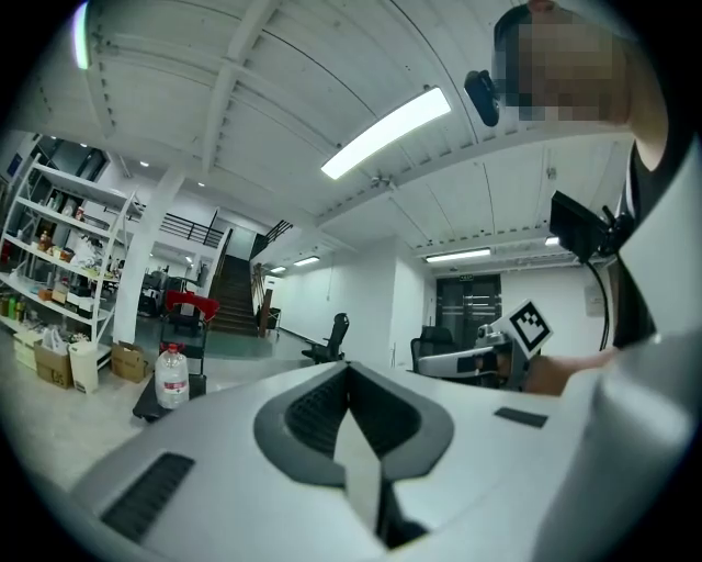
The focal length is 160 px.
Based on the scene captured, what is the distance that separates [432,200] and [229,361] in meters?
3.664

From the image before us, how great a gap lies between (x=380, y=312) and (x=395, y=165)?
2.355 metres

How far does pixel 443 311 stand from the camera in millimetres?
4532

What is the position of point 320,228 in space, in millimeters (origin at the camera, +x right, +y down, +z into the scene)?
(-501, -976, 2935)

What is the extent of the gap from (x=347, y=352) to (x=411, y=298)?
181.3 centimetres

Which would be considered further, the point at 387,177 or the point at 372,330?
the point at 372,330

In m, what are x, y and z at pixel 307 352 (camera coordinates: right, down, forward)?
(-0.620, 1.092, 2.387)

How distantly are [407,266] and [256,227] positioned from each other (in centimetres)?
831.0

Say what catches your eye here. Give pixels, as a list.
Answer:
- cart (147, 405)
- jug (171, 378)

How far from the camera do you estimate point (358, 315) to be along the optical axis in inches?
132.75

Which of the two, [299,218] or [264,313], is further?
[264,313]

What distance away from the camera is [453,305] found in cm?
435.7

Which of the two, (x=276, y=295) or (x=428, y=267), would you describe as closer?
(x=428, y=267)

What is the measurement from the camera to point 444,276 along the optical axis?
14.758ft

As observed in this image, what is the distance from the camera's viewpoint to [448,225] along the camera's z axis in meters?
2.557

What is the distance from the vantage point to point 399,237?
3.253m

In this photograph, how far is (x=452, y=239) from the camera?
2.959 metres

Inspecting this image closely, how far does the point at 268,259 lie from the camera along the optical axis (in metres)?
5.261
